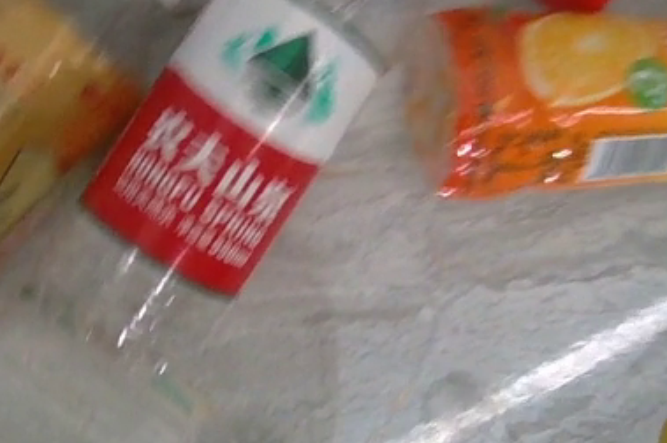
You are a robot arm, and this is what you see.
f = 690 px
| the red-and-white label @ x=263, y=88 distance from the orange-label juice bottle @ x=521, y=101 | 3 inches |
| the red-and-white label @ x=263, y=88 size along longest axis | 3 inches |
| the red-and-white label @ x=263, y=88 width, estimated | 2 inches |
